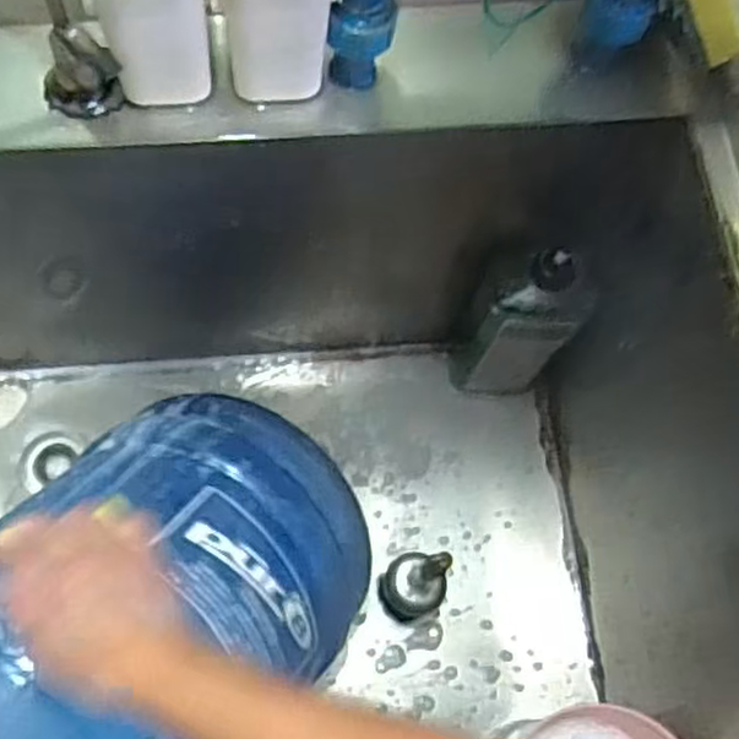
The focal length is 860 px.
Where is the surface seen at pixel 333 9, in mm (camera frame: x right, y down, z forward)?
(-21, -212, 508)

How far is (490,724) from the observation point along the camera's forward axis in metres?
0.80

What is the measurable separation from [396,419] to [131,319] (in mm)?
302

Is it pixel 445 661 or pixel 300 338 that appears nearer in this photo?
pixel 445 661

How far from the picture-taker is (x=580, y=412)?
2.886 ft

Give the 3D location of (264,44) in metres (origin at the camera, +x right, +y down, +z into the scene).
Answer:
(-0.063, -0.192, 0.506)

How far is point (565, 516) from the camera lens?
86.4 centimetres

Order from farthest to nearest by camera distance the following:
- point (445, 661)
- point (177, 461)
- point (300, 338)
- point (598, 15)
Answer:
1. point (300, 338)
2. point (445, 661)
3. point (177, 461)
4. point (598, 15)

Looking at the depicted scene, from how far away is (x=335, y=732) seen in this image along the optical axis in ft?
1.29

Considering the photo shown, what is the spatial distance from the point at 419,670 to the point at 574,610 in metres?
0.16

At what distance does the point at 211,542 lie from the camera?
1.822 feet

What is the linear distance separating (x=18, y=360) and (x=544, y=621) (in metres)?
0.59

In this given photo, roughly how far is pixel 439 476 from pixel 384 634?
0.533ft

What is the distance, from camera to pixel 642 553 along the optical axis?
864 mm

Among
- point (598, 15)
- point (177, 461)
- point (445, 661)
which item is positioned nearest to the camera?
point (598, 15)

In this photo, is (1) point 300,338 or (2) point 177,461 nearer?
(2) point 177,461

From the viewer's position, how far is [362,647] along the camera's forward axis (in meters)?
0.83

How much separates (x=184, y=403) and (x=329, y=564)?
0.17 m

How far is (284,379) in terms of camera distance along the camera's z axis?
0.90 metres

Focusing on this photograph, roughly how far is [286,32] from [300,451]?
0.993 feet

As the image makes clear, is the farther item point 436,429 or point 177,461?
point 436,429

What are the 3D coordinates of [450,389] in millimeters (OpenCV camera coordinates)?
(82, 20, 893)

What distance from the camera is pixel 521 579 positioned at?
84.0 centimetres
